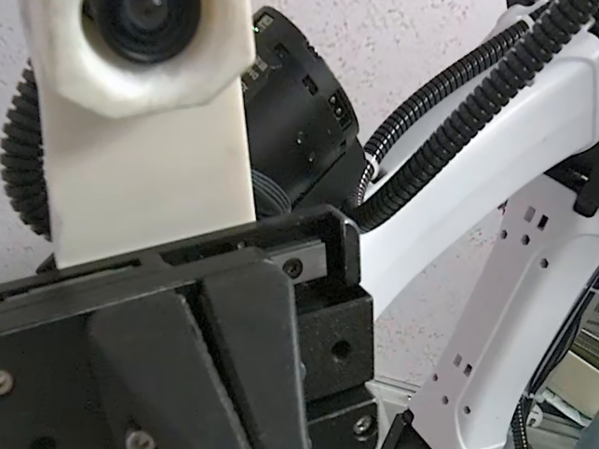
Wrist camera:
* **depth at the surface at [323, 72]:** 9 inches
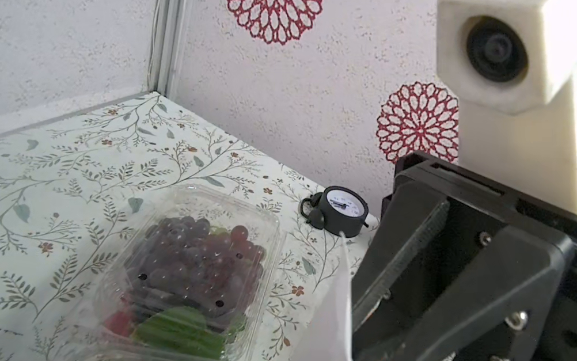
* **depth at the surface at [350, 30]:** 27 inches
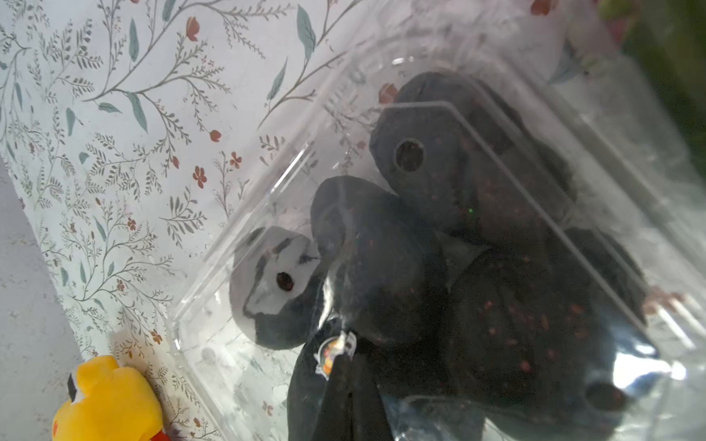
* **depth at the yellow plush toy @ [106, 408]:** 11 inches
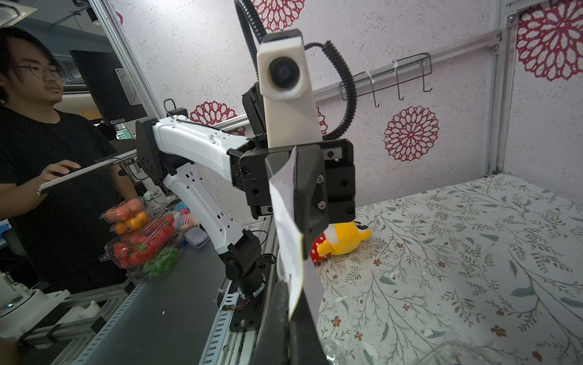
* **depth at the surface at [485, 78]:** 24 inches
